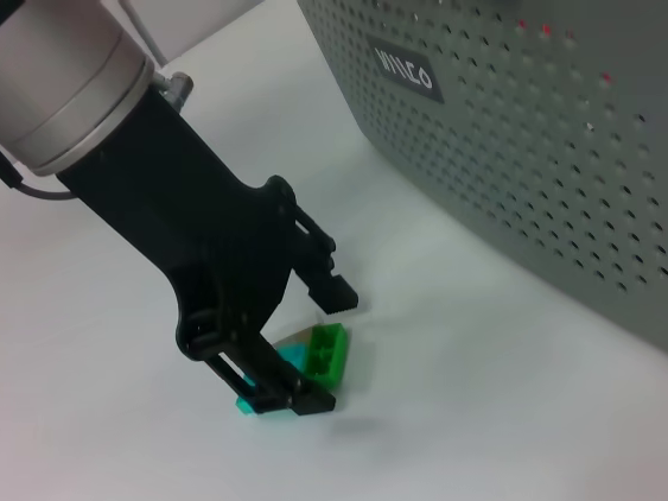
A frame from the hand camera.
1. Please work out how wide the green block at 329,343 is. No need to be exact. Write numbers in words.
two centimetres
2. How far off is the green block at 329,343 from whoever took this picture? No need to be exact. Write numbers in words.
thirty-six centimetres
